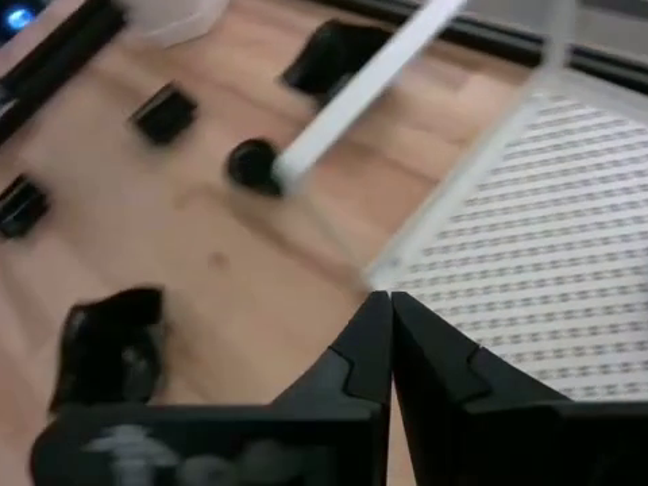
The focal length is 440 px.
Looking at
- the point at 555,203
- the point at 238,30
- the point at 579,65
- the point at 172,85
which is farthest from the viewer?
the point at 238,30

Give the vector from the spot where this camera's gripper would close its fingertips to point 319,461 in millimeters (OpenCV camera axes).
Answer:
(-19, 0, -71)

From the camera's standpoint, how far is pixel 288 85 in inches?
15.36

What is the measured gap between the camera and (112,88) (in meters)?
0.532

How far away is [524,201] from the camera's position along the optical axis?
301mm

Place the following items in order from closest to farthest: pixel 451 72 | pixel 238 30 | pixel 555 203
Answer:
1. pixel 555 203
2. pixel 451 72
3. pixel 238 30

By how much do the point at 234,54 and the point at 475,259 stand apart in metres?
0.351

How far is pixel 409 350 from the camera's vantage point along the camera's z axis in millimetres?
82

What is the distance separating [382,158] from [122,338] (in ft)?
0.802

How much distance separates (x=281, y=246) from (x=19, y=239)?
29.3cm

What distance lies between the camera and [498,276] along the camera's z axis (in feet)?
0.933

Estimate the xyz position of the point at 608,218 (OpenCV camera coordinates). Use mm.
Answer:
(188, -16, 276)

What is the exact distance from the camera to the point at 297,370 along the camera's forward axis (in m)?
0.306

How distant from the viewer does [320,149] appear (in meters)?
0.179

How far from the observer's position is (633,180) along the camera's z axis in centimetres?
28.1

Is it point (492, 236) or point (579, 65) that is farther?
point (579, 65)

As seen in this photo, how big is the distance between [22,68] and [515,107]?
23.39 inches

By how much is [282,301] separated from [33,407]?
22.1 centimetres

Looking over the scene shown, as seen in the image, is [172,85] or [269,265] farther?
[172,85]

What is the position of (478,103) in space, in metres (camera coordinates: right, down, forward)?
(0.127, -0.115, 0.352)

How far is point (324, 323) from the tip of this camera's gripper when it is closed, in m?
0.210

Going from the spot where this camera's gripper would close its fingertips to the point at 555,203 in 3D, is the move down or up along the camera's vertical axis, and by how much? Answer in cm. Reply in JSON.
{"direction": "up", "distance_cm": 4.6}

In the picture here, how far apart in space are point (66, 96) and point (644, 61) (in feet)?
1.982

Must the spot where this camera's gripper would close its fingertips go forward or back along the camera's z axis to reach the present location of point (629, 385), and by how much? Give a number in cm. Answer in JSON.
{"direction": "forward", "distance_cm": 12.4}

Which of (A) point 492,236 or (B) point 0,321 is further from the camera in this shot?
(B) point 0,321

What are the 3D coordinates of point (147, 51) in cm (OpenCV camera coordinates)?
(-21.1, -22.9, 54.2)

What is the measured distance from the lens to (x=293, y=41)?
46.2cm
